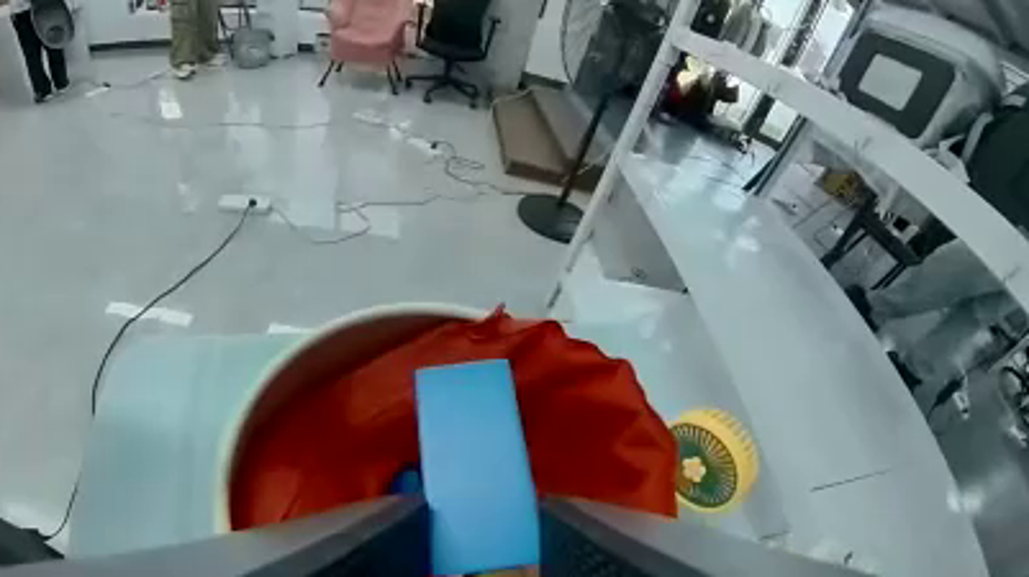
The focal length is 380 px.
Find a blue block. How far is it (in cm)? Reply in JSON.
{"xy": [476, 457], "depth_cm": 11.2}
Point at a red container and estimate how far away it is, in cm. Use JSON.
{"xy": [316, 432], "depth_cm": 17.2}
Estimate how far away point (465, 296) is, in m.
1.464
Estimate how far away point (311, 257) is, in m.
1.390
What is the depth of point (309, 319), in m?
1.204
